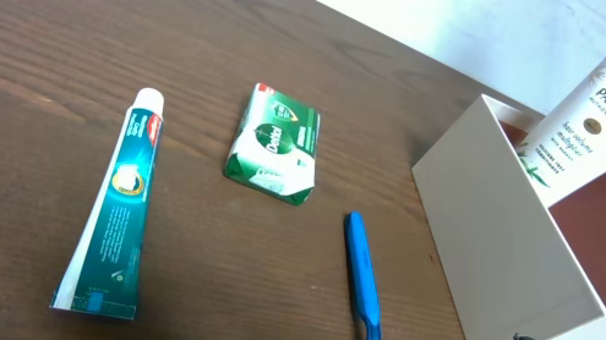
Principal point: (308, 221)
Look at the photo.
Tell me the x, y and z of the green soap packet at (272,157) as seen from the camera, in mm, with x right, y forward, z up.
(-24, 255, 41)
